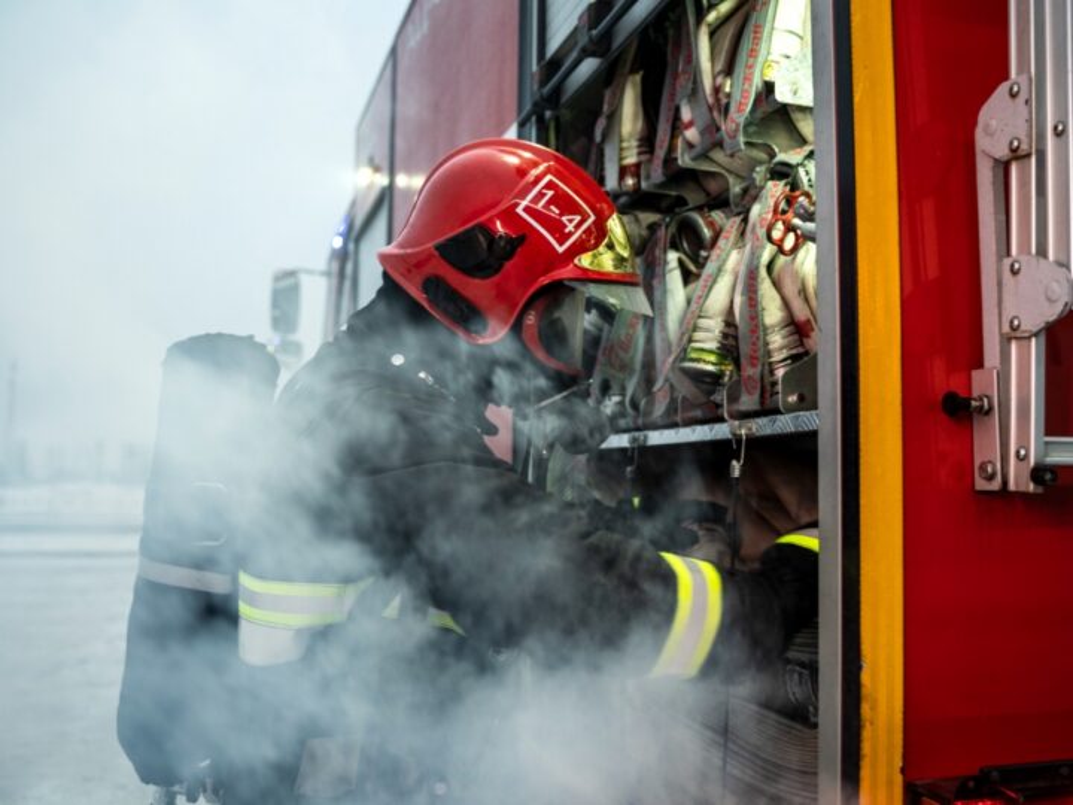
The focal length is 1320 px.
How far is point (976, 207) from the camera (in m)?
1.299
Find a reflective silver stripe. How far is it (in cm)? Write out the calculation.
Location: (295, 601)
Opposite edges: (239, 601), (367, 588)
Apparent size = sqrt((367 - 239)**2 + (601 - 588)**2) = 129 px
Real size ~ 14.5 cm
Depth = focal length * real size / apparent size = 1320 * 14.5 / 129 = 148.4 cm
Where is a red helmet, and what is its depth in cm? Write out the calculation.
Location: (507, 236)
Opposite edges: (379, 257), (620, 221)
Apparent size = sqrt((620 - 379)**2 + (257 - 221)**2) = 244 px
Real size ~ 31.4 cm
Depth = focal length * real size / apparent size = 1320 * 31.4 / 244 = 169.9 cm
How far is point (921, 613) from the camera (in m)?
1.261
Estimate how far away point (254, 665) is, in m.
1.501
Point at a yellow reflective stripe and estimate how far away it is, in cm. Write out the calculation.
Location: (690, 617)
Opposite edges: (681, 677), (701, 561)
Apparent size = sqrt((701 - 681)**2 + (677 - 561)**2) = 118 px
Real size ~ 12.6 cm
Depth = focal length * real size / apparent size = 1320 * 12.6 / 118 = 140.9 cm
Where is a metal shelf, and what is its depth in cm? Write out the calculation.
Location: (717, 431)
Opposite edges: (601, 444), (818, 421)
Apparent size = sqrt((818 - 601)**2 + (444 - 421)**2) = 218 px
Real size ~ 28.5 cm
Depth = focal length * real size / apparent size = 1320 * 28.5 / 218 = 172.6 cm
